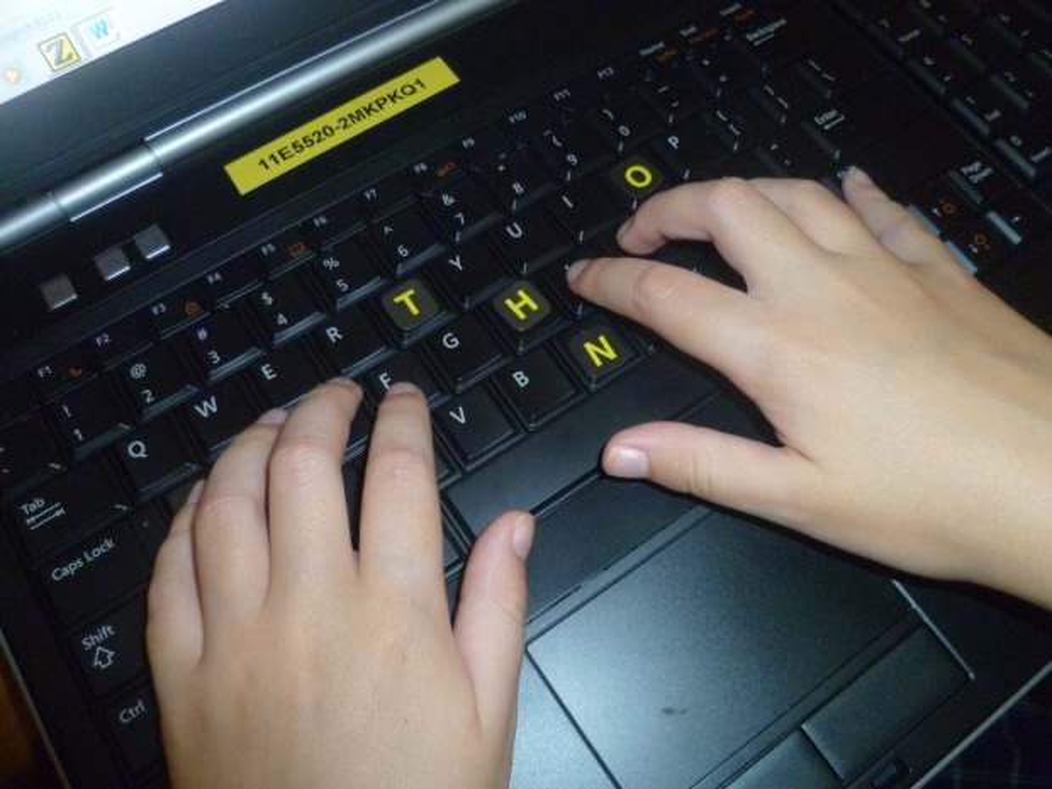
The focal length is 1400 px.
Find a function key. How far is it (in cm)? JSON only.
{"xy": [175, 311], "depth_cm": 36.4}
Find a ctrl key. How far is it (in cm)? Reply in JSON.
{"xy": [138, 728], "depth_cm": 32.8}
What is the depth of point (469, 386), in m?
0.355
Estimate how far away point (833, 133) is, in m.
0.390
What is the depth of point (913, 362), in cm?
33.9
